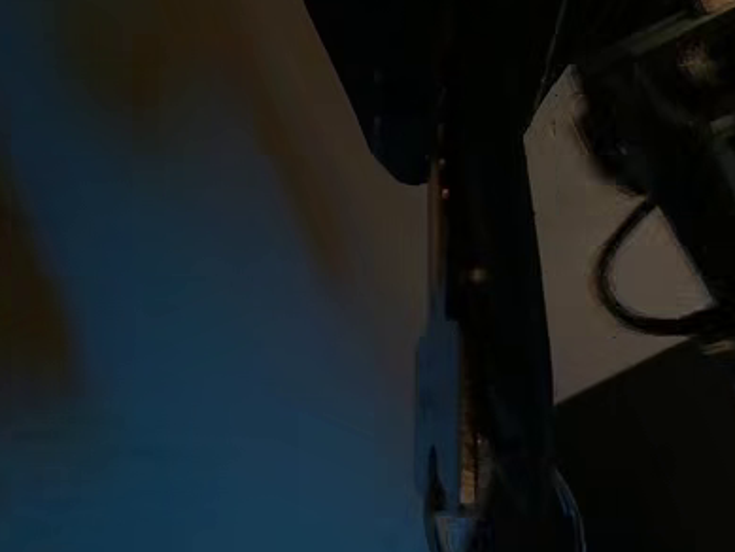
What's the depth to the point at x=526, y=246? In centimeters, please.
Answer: 7.1 centimetres
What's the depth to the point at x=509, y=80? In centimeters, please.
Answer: 7.0 centimetres
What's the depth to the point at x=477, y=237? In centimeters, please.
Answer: 7.1 centimetres
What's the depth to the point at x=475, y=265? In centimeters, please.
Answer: 7.1 centimetres
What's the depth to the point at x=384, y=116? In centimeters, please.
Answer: 7.8 centimetres
